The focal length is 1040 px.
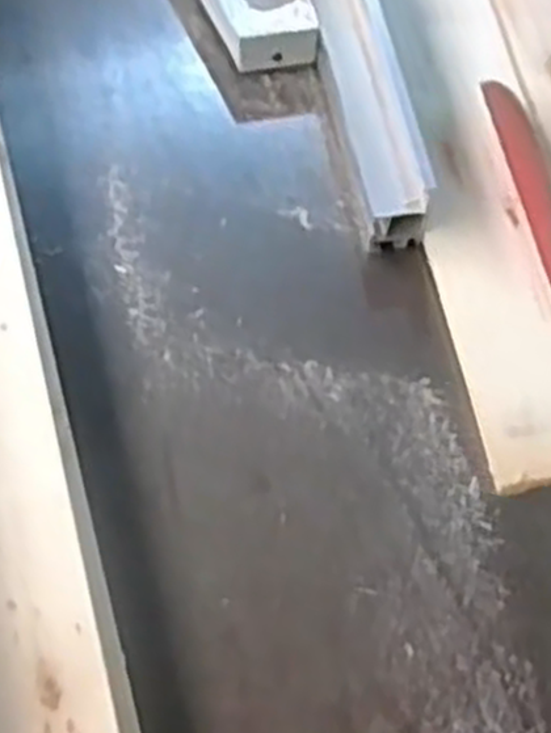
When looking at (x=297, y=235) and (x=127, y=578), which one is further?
(x=297, y=235)

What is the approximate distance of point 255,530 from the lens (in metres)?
0.754

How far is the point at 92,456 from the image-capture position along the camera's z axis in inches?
30.02

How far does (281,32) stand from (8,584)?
0.520 meters

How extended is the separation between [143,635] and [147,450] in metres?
0.139

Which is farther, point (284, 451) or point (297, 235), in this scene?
point (297, 235)

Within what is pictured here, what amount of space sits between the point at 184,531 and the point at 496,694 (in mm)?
250

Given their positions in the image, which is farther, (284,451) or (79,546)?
(284,451)

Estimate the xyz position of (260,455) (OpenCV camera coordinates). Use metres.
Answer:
(-0.011, 0.069, 0.784)

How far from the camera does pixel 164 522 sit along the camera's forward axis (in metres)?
0.749

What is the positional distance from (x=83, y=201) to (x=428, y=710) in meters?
0.482

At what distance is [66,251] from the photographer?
84.0 cm

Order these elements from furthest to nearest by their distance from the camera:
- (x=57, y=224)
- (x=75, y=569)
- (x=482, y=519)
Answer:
(x=57, y=224) → (x=482, y=519) → (x=75, y=569)

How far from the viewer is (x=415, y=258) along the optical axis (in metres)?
0.871

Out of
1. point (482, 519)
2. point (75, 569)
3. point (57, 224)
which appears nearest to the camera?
point (75, 569)

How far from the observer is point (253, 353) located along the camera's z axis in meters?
0.824

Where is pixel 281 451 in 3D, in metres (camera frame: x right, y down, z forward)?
(0.004, 0.066, 0.787)

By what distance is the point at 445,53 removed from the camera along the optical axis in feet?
3.067

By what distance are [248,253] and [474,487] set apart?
265mm

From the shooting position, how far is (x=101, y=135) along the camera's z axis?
35.49 inches

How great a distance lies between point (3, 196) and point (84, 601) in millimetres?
319

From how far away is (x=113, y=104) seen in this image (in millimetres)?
920

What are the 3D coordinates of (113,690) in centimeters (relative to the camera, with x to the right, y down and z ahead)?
(-10.4, 20.8, 65.1)
